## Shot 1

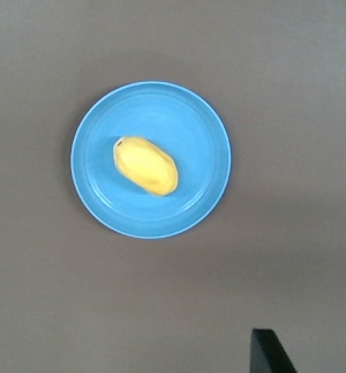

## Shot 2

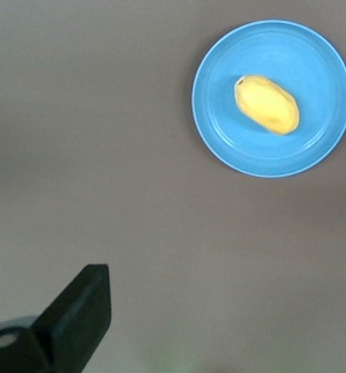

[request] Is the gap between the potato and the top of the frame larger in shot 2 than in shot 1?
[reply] no
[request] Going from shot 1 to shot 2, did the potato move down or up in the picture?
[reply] up
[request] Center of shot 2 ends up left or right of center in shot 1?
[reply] left
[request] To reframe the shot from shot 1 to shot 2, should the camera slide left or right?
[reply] left
